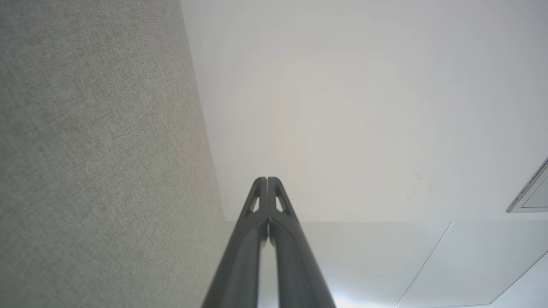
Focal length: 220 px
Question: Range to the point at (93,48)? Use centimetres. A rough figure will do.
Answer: 15 centimetres from the camera.

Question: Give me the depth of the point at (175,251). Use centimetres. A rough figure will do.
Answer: The point at (175,251) sits about 26 centimetres away.

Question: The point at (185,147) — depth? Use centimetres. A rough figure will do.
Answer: The point at (185,147) sits about 29 centimetres away.

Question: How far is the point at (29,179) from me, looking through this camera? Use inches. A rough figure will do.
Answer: Roughly 4 inches.

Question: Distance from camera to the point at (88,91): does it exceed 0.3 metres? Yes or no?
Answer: no

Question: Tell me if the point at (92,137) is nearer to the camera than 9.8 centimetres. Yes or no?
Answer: no

